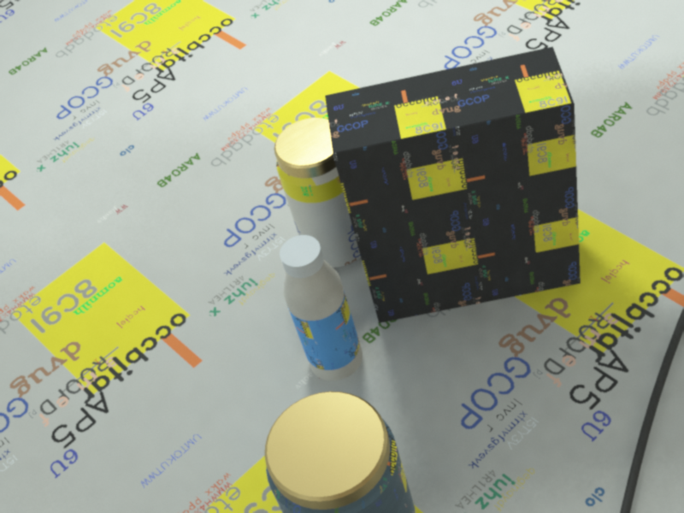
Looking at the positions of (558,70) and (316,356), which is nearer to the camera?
(558,70)

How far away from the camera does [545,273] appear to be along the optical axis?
859 millimetres

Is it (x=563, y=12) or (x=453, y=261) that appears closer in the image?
(x=453, y=261)

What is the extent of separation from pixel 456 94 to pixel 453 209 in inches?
3.50

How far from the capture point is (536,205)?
0.80m

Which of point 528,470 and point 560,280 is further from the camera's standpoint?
point 560,280

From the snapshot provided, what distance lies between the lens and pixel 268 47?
45.56 inches

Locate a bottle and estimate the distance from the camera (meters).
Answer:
[320, 309], 0.789 meters

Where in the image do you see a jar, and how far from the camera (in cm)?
(335, 458), 67.4 cm

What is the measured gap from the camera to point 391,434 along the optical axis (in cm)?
69.9

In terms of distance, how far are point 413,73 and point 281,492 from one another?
53.9cm

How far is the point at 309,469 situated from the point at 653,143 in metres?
0.48

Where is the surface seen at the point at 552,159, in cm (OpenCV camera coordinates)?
(15.1, -6.9, 76.4)

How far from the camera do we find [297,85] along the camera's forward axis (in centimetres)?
110.6

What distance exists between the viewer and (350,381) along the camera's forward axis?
33.64 inches

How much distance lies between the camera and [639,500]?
2.441 feet

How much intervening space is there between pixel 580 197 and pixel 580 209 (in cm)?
1.4

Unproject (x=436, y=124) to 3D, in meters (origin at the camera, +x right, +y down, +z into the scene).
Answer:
(0.065, -0.091, 0.738)

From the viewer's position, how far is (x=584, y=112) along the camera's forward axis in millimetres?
1001
